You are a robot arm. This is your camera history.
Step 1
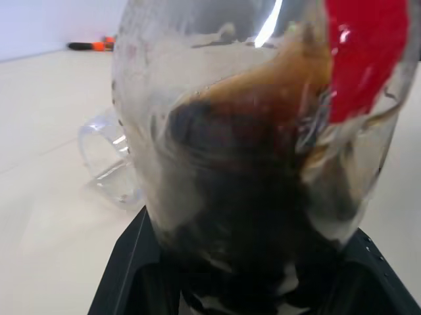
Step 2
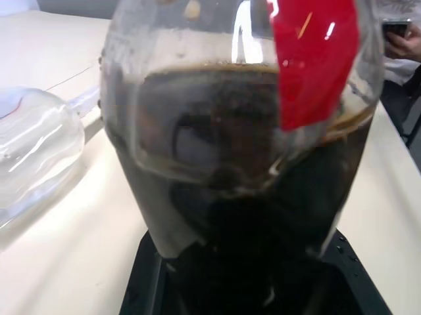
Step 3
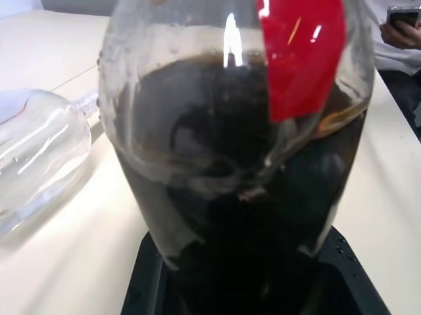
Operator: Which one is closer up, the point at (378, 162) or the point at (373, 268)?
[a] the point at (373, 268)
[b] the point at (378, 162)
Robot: a
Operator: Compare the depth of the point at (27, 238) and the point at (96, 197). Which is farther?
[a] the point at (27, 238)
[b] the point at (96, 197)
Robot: b
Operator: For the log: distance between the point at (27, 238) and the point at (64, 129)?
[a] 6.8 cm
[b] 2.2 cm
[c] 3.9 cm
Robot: a
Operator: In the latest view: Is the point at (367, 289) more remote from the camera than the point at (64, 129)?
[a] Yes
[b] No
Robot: b
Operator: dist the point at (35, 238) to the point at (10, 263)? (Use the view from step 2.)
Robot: 1.6 cm
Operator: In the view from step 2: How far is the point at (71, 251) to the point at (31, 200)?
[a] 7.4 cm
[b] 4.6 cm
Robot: b
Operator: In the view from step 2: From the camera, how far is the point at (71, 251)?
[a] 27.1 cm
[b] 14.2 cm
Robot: b
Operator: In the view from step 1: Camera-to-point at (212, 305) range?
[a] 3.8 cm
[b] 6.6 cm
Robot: b
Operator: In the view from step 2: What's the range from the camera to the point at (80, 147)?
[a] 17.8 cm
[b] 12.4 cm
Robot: a
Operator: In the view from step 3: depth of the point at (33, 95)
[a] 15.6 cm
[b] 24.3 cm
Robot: a
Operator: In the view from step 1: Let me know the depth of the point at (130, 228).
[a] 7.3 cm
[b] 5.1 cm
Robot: a
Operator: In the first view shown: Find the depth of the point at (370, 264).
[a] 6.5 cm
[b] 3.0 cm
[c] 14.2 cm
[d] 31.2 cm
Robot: a
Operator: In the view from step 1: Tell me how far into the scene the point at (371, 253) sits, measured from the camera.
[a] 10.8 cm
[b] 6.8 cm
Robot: b
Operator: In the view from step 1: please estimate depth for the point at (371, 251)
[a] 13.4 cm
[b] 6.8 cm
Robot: b
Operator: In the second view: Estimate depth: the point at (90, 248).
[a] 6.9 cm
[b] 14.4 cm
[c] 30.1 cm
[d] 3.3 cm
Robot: b
